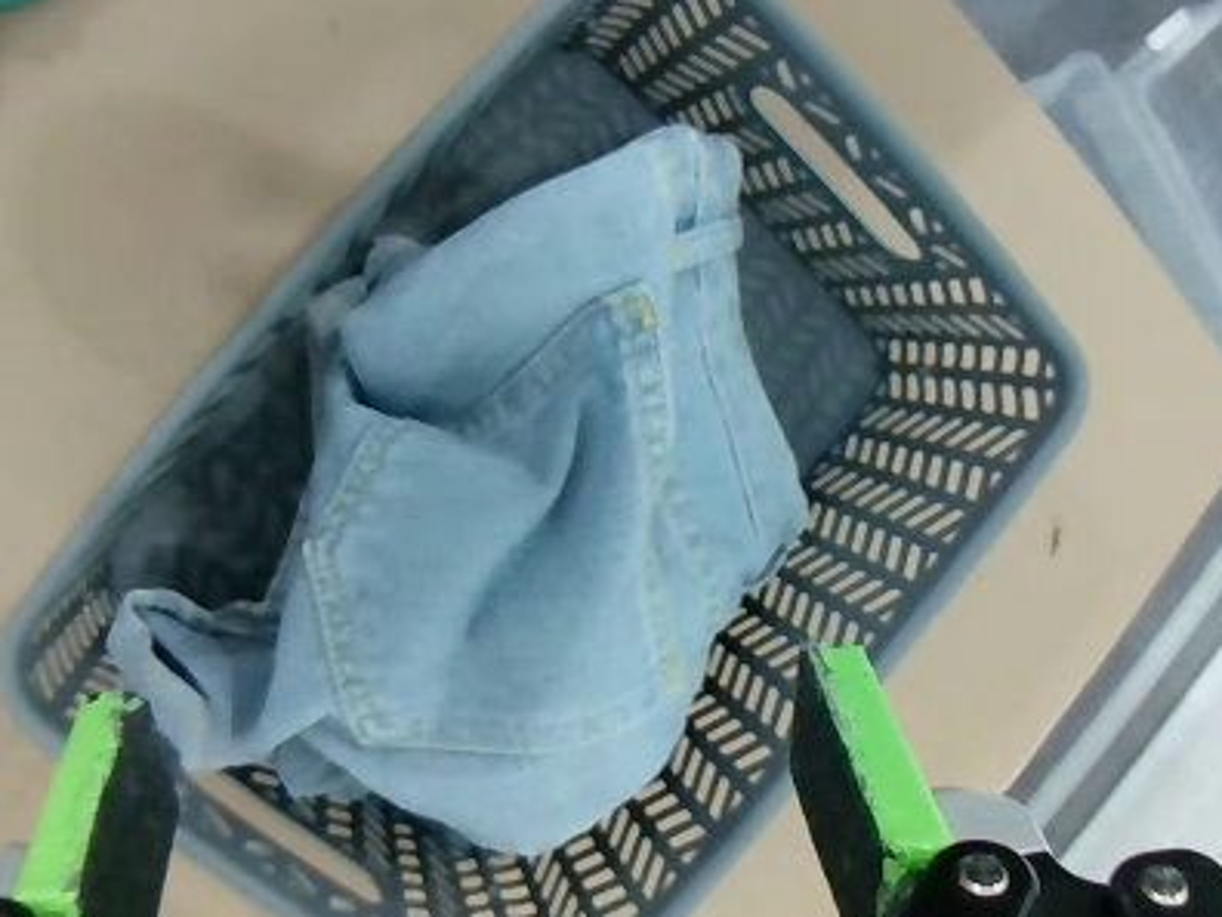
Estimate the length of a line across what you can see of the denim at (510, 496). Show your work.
Physical span ~ 26.1 cm
Opposite edges: (323, 792), (732, 148)
Span in pixels = sqrt((732 - 323)**2 + (792 - 148)**2) = 763 px
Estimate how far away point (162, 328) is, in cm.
38.0
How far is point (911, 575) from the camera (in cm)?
36.6
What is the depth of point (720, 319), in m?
0.37
